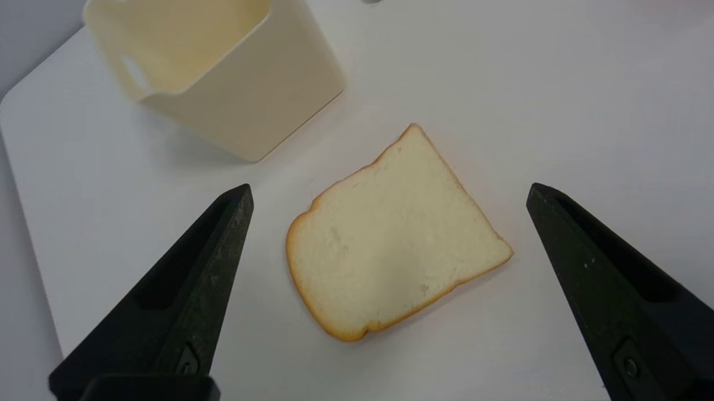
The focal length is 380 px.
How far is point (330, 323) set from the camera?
25.0 centimetres

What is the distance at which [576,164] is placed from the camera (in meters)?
0.246

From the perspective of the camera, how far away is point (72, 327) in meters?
0.339

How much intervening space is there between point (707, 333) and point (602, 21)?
26.9 centimetres

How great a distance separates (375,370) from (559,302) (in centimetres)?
12.6

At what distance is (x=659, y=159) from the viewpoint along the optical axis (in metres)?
0.231

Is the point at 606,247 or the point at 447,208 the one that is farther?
the point at 447,208

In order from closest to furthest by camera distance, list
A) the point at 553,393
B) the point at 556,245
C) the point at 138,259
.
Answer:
the point at 556,245
the point at 553,393
the point at 138,259

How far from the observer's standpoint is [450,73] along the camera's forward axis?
288 millimetres

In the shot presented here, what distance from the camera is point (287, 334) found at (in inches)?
10.91

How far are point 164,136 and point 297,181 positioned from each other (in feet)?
0.506

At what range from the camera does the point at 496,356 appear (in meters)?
0.233

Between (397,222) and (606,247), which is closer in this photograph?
(606,247)

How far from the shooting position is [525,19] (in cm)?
28.0

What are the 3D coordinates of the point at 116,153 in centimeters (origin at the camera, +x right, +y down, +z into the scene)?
(-23.8, -4.7, 37.4)

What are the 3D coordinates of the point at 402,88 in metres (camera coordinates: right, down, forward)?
(0.036, -0.088, 0.297)

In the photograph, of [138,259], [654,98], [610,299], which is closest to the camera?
[610,299]

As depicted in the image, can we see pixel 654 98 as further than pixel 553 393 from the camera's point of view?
Yes

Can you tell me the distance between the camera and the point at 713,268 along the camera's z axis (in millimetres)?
211

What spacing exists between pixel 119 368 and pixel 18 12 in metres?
0.520

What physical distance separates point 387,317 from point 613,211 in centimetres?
15.8

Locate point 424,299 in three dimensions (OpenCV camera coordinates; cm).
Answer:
(4.3, 6.2, 23.5)

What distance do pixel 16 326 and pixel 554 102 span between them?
18.70 inches
